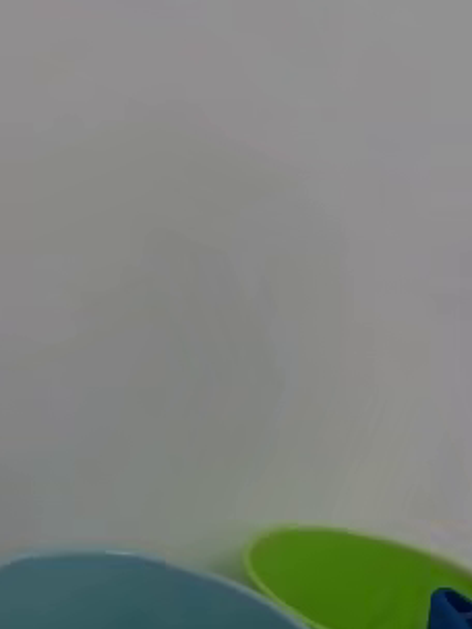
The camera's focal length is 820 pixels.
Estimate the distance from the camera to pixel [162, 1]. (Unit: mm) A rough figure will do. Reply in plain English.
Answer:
Seen from the camera, pixel [162, 1] lies at a depth of 374 mm.
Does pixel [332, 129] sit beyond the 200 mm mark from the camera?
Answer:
yep
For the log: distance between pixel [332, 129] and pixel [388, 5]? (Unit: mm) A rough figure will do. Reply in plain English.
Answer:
Pixel [388, 5] lies at a distance from pixel [332, 129] of about 75 mm.
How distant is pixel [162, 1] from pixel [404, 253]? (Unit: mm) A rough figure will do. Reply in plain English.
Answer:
Pixel [162, 1] lies at a distance from pixel [404, 253] of about 238 mm.
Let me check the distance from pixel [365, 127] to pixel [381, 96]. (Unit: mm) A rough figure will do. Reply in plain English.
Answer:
Straight-line distance, pixel [365, 127] to pixel [381, 96]: 21 mm.
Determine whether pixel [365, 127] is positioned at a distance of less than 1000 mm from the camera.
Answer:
yep
